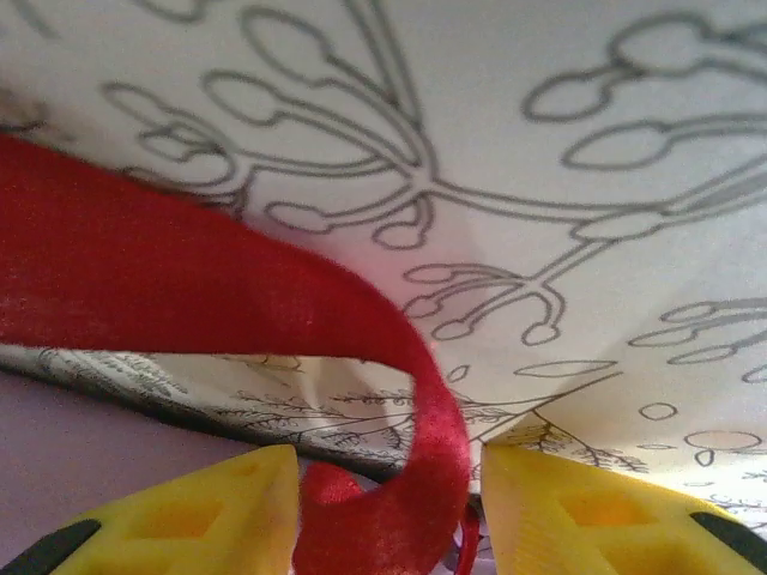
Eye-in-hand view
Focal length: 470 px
Along the gripper frame's vertical axis, how far is the ribbon at x=144, y=276 from where the gripper points? [inches] up 2.1
Tell me the sideways distance I'd have to cover to line up with the ribbon at x=144, y=276. [inches] left 0.9
